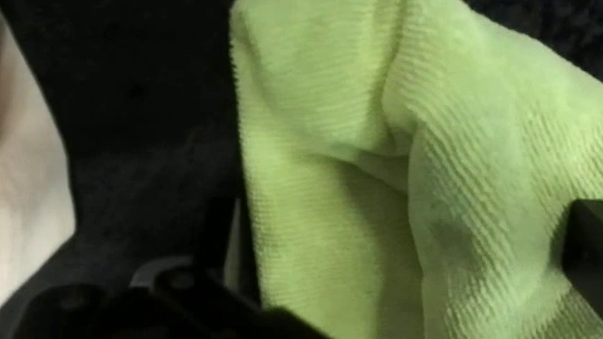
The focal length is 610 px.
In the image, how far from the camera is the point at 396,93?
14.7cm

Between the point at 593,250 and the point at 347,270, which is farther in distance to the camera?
the point at 347,270

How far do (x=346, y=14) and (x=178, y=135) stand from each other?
0.059 m

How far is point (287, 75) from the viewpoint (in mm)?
152

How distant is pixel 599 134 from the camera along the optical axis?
0.163 metres

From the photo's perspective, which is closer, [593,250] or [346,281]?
[593,250]

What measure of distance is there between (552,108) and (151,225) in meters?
0.114

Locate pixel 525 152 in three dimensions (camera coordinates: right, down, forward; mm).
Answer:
(56, -4, 155)

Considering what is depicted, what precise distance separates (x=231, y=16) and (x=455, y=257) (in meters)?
0.085

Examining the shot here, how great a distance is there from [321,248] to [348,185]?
0.81 inches

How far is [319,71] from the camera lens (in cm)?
15.1

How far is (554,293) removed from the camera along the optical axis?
0.164 metres

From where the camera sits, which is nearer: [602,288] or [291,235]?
[602,288]

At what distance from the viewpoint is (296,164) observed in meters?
0.173

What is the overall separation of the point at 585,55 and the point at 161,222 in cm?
15.2

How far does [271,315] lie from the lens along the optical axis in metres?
0.099

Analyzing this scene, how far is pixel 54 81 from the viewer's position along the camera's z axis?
6.30 inches

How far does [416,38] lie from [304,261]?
0.075 meters

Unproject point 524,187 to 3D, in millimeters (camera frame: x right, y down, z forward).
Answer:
(56, 4, 154)

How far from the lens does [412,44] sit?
0.144 meters

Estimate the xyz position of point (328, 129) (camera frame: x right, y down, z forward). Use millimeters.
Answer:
(7, -10, 157)
